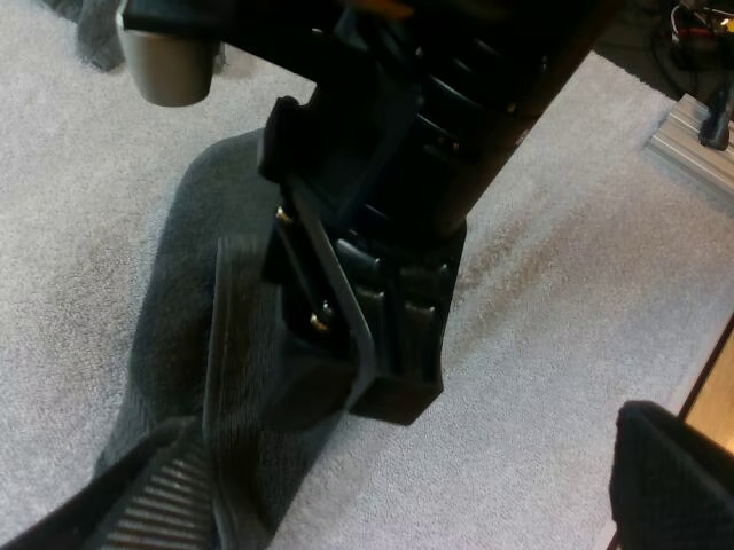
estimated depth of the spot at (244, 364) = 0.375 meters
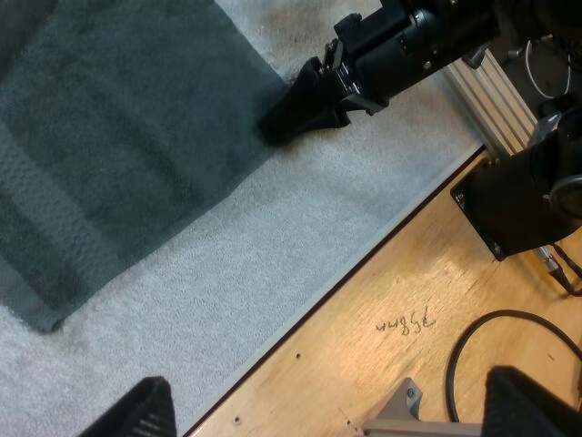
estimated depth of the spot at (260, 78) = 0.480 meters
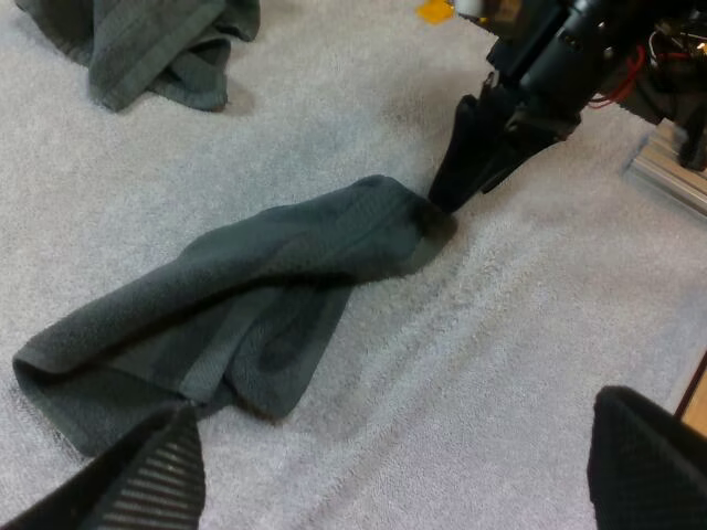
estimated depth of the spot at (325, 160) = 0.532 meters
